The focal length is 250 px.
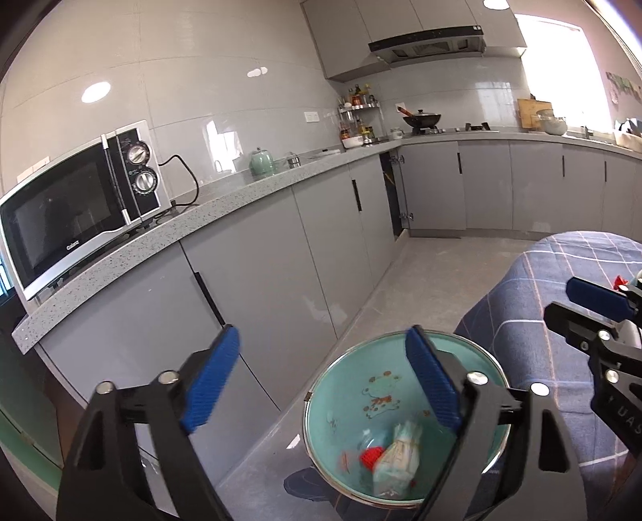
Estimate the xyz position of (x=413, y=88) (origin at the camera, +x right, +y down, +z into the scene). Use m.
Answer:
(0.825, -1.569, 1.698)

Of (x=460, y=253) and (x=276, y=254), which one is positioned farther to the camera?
(x=460, y=253)

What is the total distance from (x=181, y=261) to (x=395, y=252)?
1.344 metres

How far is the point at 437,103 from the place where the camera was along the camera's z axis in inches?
65.38

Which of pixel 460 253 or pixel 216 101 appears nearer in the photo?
pixel 216 101

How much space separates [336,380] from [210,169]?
1.155 m

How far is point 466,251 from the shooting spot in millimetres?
1505

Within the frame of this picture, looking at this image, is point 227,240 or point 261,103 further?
point 261,103

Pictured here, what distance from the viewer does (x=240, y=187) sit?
0.563 meters

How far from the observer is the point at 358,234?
1.119 metres

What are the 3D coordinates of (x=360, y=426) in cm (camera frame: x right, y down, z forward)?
(6.4, 26.3, 33.4)

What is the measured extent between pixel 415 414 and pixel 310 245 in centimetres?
61.7

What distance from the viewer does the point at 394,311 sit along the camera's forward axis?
1.215m

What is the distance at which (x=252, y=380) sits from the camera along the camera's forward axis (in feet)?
2.131

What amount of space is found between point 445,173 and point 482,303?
149.3 cm

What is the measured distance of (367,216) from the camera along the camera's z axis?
1183 millimetres

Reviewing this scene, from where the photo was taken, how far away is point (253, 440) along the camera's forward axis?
25.38 inches

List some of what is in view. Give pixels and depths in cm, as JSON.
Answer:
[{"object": "crumpled pale wrapper", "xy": [397, 460], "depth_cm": 27.4}, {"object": "red cap", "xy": [371, 456], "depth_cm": 31.4}, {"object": "teal waste bin", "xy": [353, 373], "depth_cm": 30.6}]
